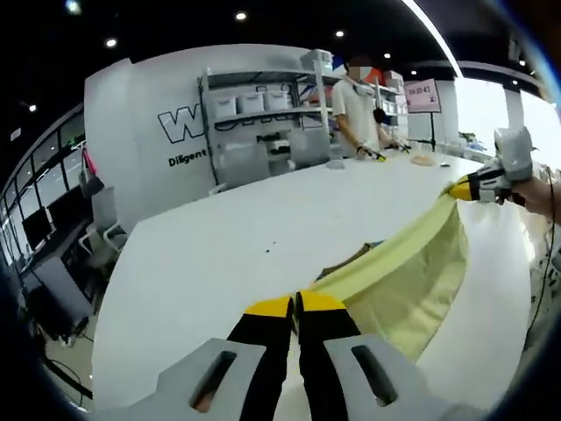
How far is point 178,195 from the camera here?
2223 mm

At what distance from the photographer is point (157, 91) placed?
1.655 m

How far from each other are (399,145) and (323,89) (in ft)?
4.454

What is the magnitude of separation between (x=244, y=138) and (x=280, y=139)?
0.577m

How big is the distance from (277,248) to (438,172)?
40.02 inches

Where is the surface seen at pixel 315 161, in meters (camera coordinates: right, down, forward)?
(0.376, -0.605, 2.259)

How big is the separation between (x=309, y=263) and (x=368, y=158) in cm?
113.3

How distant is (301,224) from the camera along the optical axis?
512 mm

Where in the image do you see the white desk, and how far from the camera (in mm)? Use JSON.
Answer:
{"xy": [228, 255], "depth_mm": 421}

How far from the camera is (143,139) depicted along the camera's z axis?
5.745 feet

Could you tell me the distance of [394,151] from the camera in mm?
1446

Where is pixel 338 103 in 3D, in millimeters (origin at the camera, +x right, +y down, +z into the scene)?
(405, -806, 1196)

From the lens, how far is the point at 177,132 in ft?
6.574

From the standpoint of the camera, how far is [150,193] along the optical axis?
77.94 inches

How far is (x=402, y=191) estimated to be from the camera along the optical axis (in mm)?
612

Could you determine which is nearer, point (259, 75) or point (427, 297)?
point (427, 297)

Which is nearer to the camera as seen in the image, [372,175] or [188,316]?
[188,316]

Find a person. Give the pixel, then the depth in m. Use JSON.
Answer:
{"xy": [358, 105], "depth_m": 1.186}

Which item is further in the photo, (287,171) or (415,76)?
(415,76)
